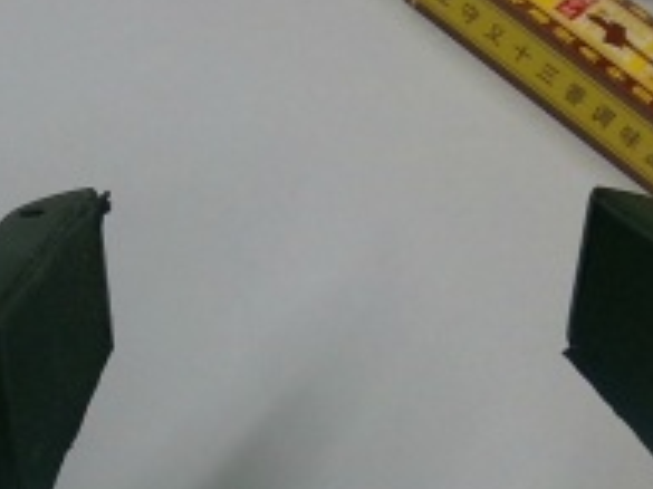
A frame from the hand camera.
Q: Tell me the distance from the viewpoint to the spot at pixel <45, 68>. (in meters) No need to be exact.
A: Estimated at 0.20 meters.
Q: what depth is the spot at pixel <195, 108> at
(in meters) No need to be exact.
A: About 0.21 meters.
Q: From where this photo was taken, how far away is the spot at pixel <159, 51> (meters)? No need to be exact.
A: Around 0.22 meters.
